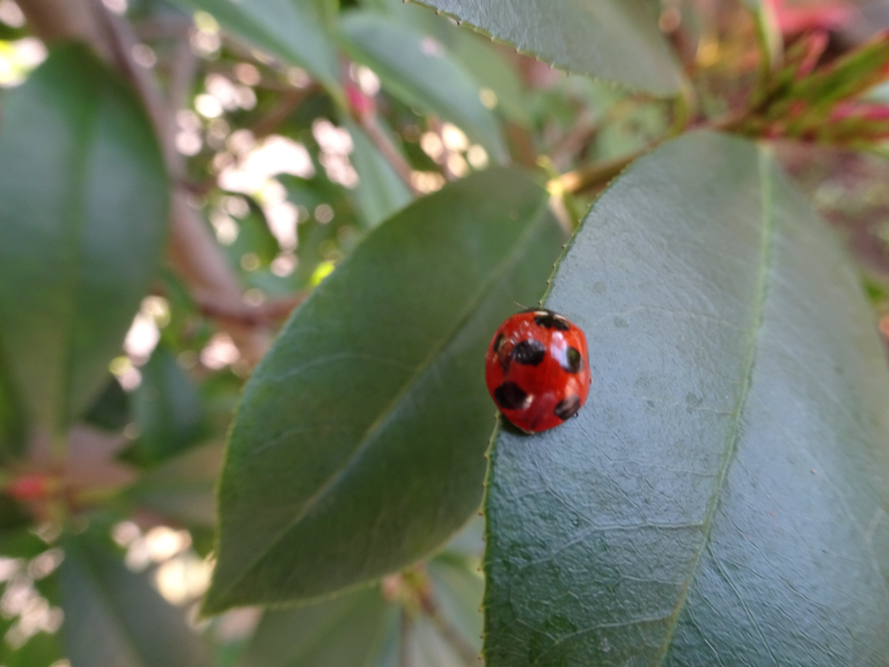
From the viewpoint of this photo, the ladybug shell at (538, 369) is 0.04 metres away.
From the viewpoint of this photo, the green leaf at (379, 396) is 0.05 metres away.
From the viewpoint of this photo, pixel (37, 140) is 0.06 metres away.
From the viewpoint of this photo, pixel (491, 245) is 0.05 metres away.
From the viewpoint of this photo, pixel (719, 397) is 0.04 metres away.
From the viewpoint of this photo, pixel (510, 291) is 0.05 metres away.
